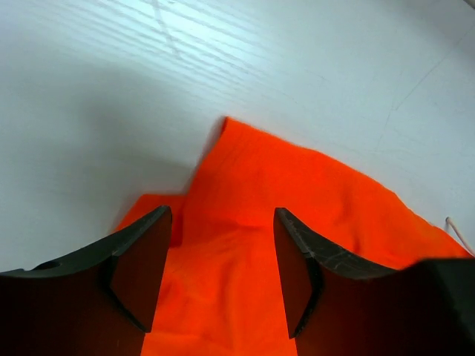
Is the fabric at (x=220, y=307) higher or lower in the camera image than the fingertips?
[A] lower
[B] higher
[A] lower
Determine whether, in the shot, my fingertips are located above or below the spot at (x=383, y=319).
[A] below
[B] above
[B] above
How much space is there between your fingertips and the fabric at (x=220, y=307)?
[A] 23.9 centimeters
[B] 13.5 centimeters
[B] 13.5 centimeters
